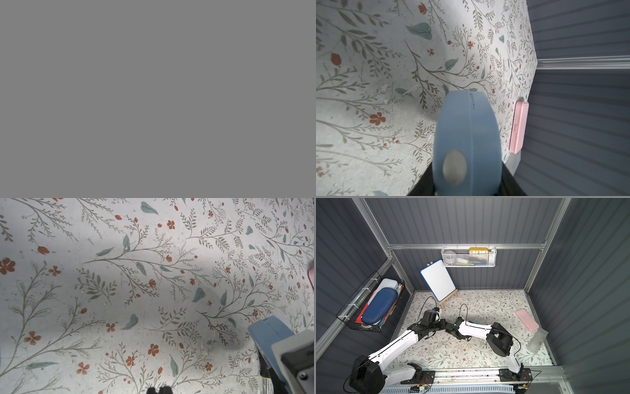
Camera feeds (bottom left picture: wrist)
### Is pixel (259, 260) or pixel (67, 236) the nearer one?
pixel (67, 236)

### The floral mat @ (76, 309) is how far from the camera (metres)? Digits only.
0.197

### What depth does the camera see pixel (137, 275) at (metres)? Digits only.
0.241

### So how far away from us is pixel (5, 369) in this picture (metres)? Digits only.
0.159

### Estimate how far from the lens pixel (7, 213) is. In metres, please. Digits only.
0.188

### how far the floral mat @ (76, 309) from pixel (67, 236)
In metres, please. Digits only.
0.089

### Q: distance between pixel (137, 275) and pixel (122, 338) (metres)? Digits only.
0.089

